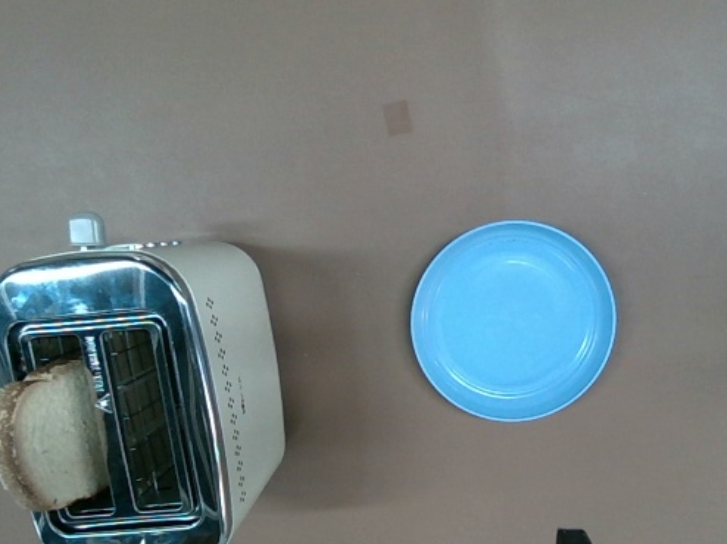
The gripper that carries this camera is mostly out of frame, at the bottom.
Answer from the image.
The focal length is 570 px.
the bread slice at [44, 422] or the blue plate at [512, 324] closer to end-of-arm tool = bread slice
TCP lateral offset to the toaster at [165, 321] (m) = 0.172 left
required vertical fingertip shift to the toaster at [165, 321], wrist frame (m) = 0.046 up
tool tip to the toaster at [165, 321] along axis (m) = 0.236
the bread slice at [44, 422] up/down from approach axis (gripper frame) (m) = 0.023 down
